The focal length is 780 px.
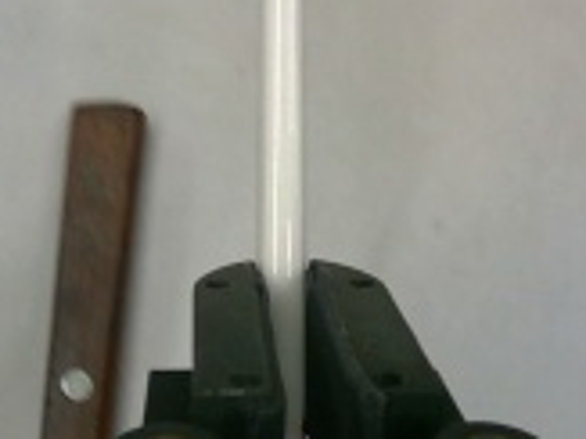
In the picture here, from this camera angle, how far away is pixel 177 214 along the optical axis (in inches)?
6.79

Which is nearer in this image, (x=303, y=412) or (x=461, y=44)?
(x=303, y=412)

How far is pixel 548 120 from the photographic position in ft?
0.61

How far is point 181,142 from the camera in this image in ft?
0.58

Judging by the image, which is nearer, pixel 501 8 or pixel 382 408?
pixel 382 408

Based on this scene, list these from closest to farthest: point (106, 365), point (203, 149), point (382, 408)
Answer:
point (382, 408)
point (106, 365)
point (203, 149)

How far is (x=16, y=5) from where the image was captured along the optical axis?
181 mm

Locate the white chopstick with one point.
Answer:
[282,73]

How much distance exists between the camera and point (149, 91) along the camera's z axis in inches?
7.06

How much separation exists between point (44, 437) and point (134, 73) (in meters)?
0.08

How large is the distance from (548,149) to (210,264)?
0.08 metres

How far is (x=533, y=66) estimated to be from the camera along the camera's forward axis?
0.19 meters

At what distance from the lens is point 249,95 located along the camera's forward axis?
0.595 feet

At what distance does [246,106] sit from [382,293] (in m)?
0.09

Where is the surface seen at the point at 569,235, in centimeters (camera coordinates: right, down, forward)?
(6.1, 0.4, 18.1)

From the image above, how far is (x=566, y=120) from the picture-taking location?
18.8 centimetres

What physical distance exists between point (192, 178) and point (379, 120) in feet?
0.15

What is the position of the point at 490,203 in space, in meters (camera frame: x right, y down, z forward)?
(0.044, -0.003, 0.181)
